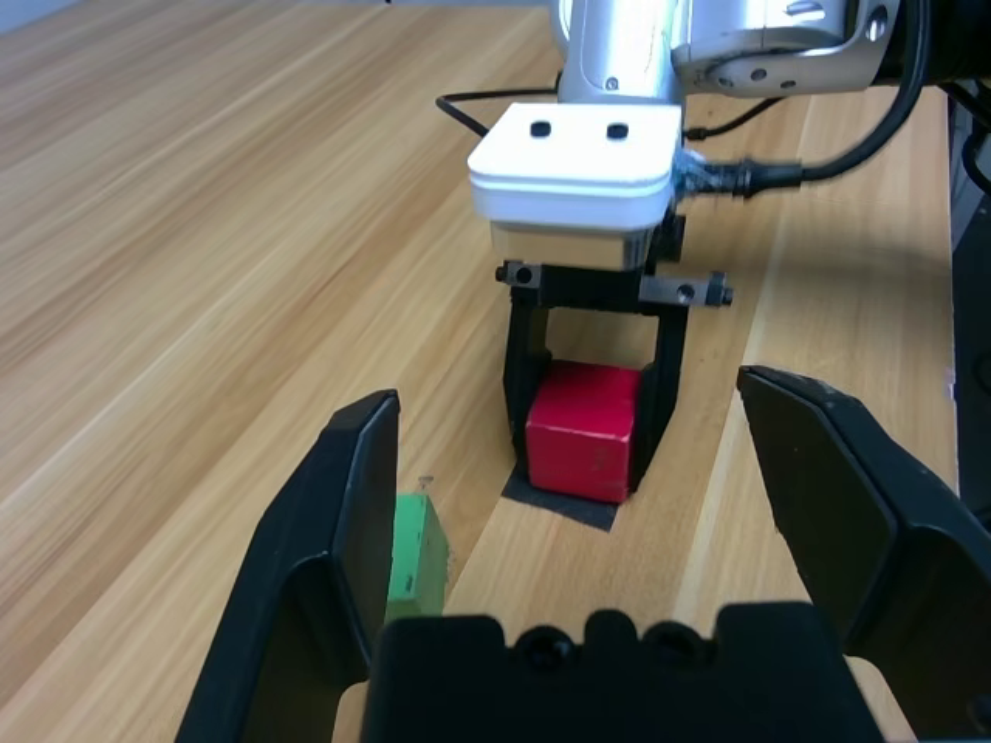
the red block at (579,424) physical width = 4.0 cm
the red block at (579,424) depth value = 23.8 cm
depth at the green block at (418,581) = 19.9 cm
